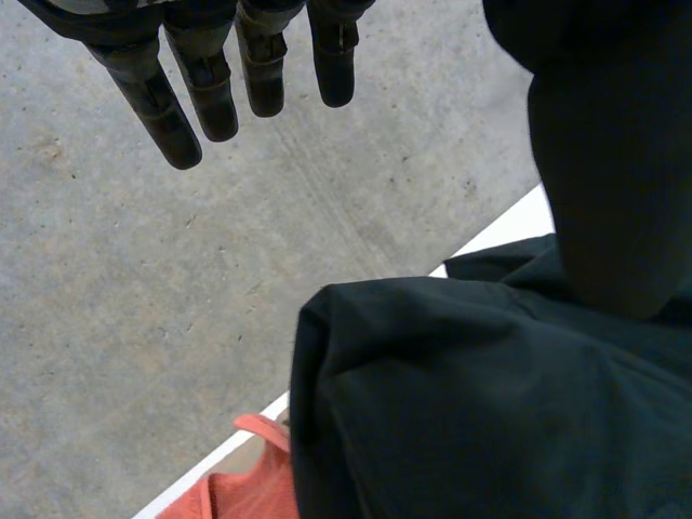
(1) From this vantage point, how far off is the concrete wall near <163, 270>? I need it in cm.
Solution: 53.0
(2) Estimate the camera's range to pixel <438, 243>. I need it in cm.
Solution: 66.8
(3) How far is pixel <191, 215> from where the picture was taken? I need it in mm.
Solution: 538
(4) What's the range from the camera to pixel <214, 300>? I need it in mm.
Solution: 554
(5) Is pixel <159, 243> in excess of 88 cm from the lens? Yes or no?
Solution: no
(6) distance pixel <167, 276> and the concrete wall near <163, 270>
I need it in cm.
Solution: 0.8
